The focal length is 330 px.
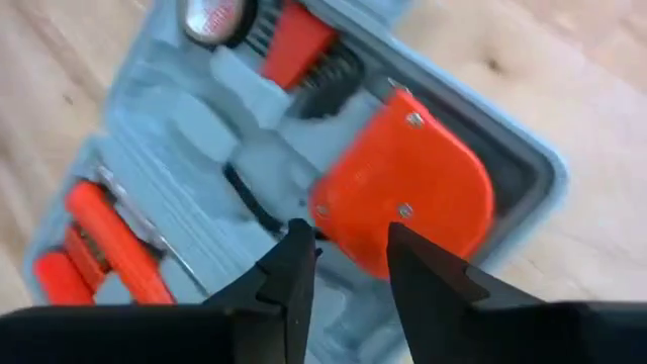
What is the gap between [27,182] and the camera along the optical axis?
26.4 centimetres

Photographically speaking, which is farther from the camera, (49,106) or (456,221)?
(49,106)

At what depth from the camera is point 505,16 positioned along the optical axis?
131 mm

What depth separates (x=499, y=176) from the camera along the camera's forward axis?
11.5 centimetres

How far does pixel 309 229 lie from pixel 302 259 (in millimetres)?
22

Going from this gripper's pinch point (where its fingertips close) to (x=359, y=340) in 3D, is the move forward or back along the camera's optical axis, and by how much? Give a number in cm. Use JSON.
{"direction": "forward", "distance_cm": 2.5}

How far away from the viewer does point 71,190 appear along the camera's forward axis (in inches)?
8.10

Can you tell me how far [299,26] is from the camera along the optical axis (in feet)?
0.484

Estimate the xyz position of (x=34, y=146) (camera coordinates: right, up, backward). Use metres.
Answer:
(-0.231, 0.030, -0.260)

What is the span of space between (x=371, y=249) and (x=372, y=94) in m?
0.064

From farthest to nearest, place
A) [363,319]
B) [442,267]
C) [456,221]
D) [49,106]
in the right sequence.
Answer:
[49,106] → [363,319] → [456,221] → [442,267]

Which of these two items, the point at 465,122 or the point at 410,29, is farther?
the point at 410,29

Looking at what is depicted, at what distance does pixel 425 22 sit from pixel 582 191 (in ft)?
0.304

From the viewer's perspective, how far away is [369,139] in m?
0.116

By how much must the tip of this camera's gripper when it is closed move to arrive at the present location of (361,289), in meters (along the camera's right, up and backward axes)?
(0.005, -0.027, -0.032)

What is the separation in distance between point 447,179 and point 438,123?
1.9 centimetres

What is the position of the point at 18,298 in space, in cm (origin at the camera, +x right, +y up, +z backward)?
(-25.1, -9.5, -26.8)

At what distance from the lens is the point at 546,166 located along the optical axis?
0.106 metres

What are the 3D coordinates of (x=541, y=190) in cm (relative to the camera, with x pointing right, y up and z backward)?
(7.1, -0.2, -10.7)

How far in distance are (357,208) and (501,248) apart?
0.050 meters

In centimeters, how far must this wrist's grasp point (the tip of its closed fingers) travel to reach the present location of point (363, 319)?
4.7

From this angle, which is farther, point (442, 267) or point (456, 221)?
point (456, 221)

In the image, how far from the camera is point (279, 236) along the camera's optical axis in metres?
0.159

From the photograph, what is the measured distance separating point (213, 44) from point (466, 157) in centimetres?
13.4

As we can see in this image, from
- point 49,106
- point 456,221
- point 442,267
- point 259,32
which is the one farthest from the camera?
point 49,106

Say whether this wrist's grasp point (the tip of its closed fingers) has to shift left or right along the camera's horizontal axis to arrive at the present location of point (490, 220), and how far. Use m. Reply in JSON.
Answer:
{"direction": "right", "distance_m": 0.043}

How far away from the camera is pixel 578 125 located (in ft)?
0.398
